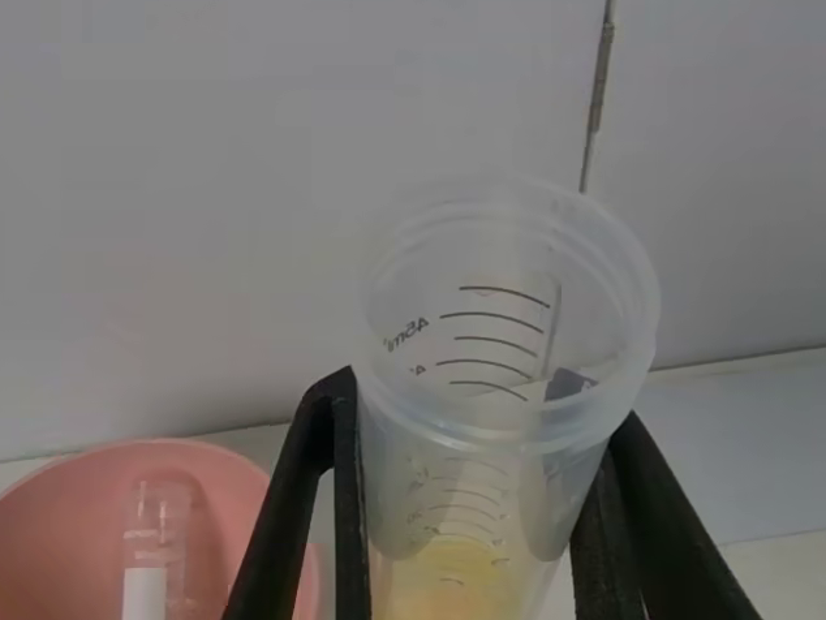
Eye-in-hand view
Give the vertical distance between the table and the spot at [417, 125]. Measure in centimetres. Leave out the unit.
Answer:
16.2
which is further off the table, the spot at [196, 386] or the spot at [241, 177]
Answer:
spot at [241, 177]
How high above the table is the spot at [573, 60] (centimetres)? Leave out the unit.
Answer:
18.1
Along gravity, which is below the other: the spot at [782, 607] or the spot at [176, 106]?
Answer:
spot at [782, 607]
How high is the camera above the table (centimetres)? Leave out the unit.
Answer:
35.1
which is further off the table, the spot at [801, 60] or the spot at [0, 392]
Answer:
spot at [801, 60]
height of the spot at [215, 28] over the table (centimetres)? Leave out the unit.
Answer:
21.2
